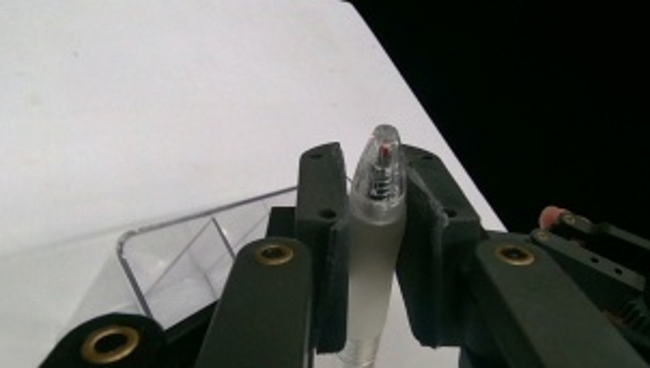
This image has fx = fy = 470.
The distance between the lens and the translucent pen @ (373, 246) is 9 centimetres.
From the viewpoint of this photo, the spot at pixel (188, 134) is 33 centimetres away.
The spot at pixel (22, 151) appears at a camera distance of 26 centimetres.
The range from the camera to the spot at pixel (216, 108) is 37 centimetres.
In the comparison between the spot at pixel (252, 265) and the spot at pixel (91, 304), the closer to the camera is the spot at pixel (252, 265).
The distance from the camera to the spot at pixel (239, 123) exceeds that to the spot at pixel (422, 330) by 29 centimetres.
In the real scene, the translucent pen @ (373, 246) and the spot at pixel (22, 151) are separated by 24 centimetres, point to point.
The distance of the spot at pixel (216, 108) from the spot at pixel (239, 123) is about 2 centimetres.
